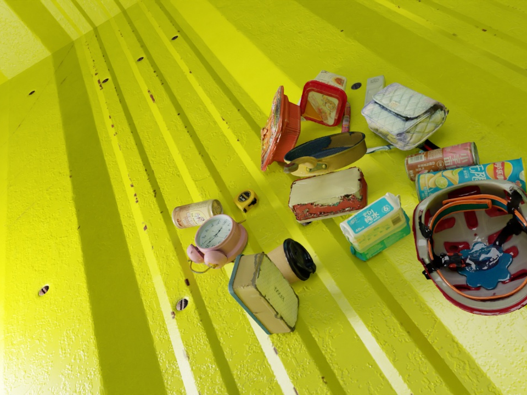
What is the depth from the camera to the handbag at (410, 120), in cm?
117.7
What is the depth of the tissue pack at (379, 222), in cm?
100.5
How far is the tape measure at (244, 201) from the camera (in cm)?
124.3
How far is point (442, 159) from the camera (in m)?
1.030
